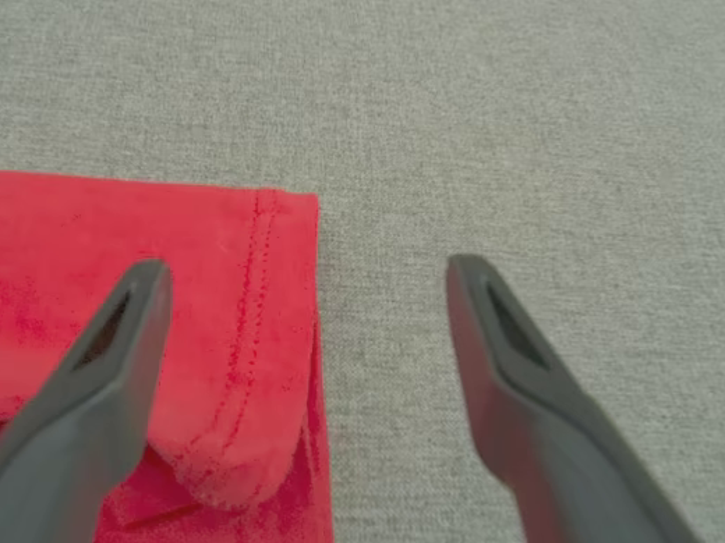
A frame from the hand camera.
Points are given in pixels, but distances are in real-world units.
Judging from the image, how far is point (498, 134) from point (335, 38)? Approximately 7.2 centimetres
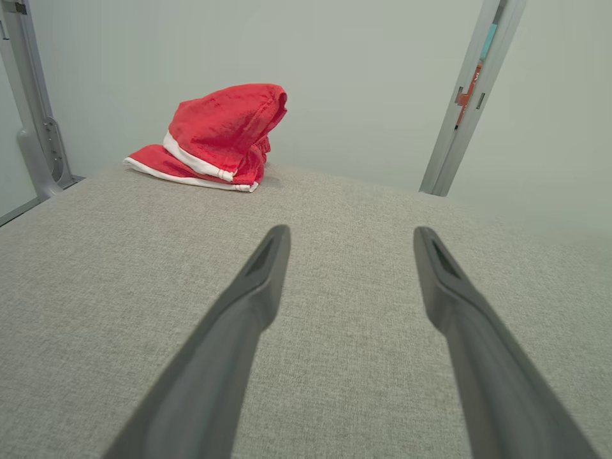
Judging from the image, how far is point (596, 298) from point (442, 126)? Approximately 50.0 centimetres
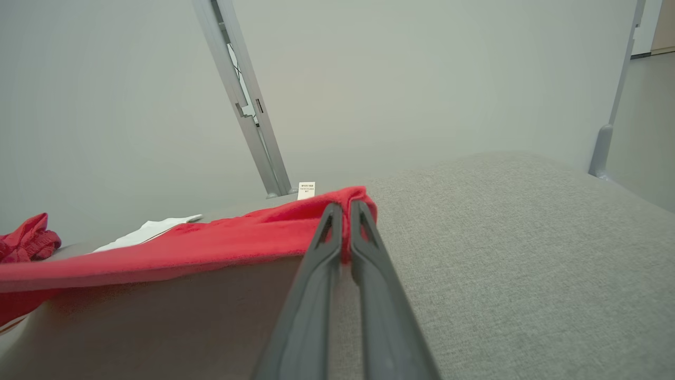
Judging from the image, how far is point (113, 209) from point (508, 105)? Approximately 116.9 centimetres
